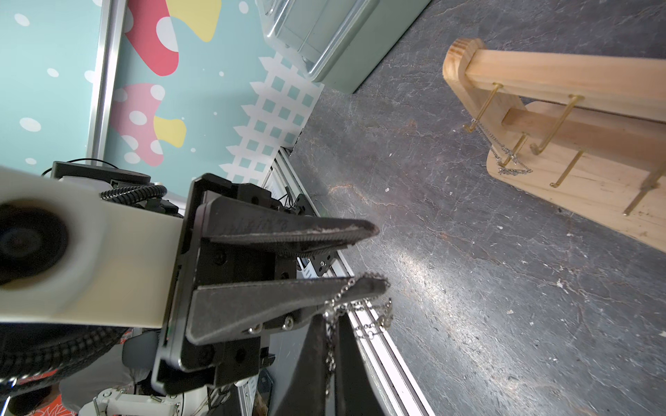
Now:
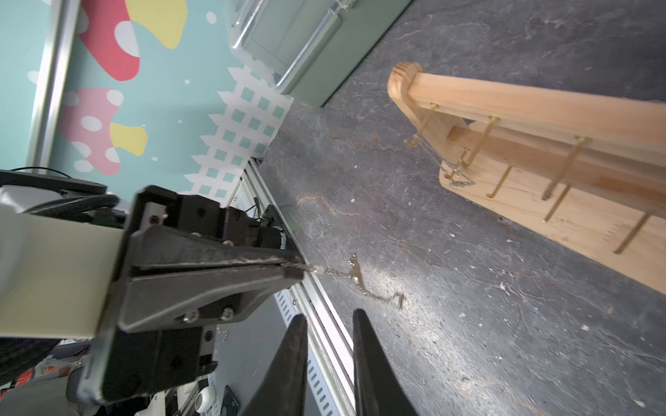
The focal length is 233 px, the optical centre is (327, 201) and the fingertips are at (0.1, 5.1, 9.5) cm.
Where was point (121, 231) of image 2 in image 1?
[182, 220]
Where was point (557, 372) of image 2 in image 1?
[626, 379]
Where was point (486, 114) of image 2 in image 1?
[565, 93]
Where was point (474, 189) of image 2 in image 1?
[528, 178]
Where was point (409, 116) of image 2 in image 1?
[463, 99]
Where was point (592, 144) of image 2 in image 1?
out of view
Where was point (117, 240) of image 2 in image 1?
[179, 230]
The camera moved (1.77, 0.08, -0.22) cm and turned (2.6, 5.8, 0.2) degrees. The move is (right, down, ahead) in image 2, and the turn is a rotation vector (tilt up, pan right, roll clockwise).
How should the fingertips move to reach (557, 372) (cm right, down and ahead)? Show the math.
In image 1: (626, 379)
Lens distortion: small
With the camera's turn undone = (626, 379) rotated by (-2.6, -5.8, -0.2) degrees = (579, 374)
Parallax in x = 579 - 557 = 22 px
Pixels from centre = 579 - 327 = 252 px
Depth = (focal length · move right - pixels from centre · move ahead) / parallax = (233 · 1.77 - 252 · (-0.22)) / 22 = (412.41 - (-55.44)) / 22 = 467.85 / 22 = 21.3 cm
Right of the camera ≈ 21.1 cm
Down from the camera ≈ 14.6 cm
Offset = (right, down, depth) - fingertips = (21.1, 14.6, 21.3) - (0.1, 5.1, 9.5) = (21.0, 9.5, 11.8) cm
Between the fingers? no
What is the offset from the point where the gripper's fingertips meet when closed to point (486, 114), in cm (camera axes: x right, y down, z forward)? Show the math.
In image 1: (565, 93)
Lens distortion: small
With the camera's turn undone = (565, 93) rotated by (-2.6, -5.8, -0.2) degrees = (517, 114)
Parallax in x = 517 - 486 = 31 px
Pixels from centre = 517 - 327 = 190 px
Depth = (focal length · move right - pixels from centre · move ahead) / parallax = (233 · 1.77 - 190 · (-0.22)) / 31 = (412.41 - (-41.8)) / 31 = 454.21 / 31 = 14.7 cm
Right of the camera ≈ 10.1 cm
Down from the camera ≈ -5.1 cm
Offset = (right, down, depth) - fingertips = (10.1, -5.1, 14.7) - (0.1, 5.1, 9.5) = (10.0, -10.2, 5.2) cm
Between the fingers? no
